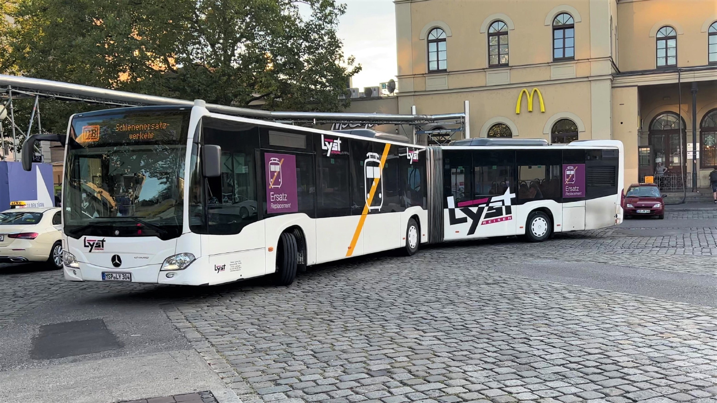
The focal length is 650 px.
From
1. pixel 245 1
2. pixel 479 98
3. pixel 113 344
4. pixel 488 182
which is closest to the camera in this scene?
pixel 113 344

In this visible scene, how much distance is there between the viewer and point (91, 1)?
27.6 metres

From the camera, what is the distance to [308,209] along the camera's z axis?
11539 millimetres

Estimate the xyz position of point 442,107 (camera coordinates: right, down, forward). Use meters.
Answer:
(4.48, -4.99, 34.84)

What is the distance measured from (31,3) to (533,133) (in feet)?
82.7

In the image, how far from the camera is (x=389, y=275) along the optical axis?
12.2m

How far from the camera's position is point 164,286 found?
448 inches

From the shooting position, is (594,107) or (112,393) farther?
(594,107)

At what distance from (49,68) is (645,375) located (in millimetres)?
29827

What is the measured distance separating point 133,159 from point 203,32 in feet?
69.6

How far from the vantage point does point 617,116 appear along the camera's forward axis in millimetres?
33344

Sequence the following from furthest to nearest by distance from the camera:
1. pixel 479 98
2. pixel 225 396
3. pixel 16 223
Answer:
1. pixel 479 98
2. pixel 16 223
3. pixel 225 396

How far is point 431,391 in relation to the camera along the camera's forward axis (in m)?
5.02

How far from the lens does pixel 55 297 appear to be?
10180mm

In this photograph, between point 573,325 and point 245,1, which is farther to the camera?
point 245,1

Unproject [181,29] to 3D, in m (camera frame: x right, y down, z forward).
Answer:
(-7.83, -7.62, 29.02)

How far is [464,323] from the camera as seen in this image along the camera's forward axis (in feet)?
24.7

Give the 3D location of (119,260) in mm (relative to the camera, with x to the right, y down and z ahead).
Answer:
(-3281, 812, 9008)

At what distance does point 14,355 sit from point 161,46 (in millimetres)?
24461

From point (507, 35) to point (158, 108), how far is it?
27.7 m

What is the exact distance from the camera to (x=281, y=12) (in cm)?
3044

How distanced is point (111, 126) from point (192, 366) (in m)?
4.75

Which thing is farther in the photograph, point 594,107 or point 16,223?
point 594,107
